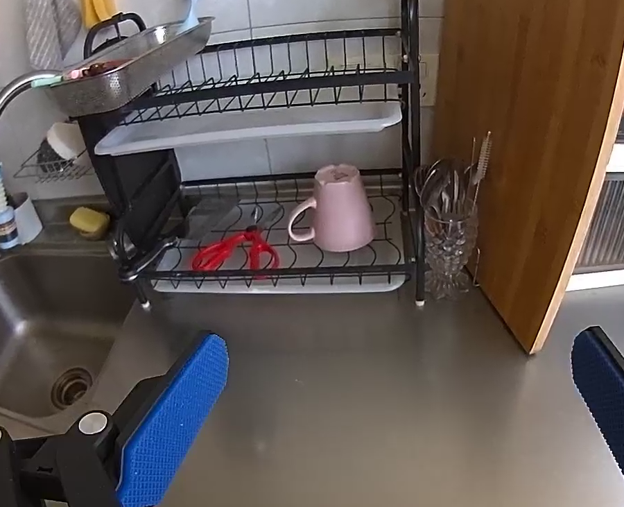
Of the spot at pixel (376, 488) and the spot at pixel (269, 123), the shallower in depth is the spot at pixel (376, 488).
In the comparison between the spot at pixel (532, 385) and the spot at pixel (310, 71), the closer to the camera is the spot at pixel (532, 385).
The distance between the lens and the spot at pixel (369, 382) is 18 inches.
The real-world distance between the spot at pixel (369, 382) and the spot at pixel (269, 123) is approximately 12 inches.
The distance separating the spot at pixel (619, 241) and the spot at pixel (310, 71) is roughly 21 inches.
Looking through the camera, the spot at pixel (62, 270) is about 32 inches away.
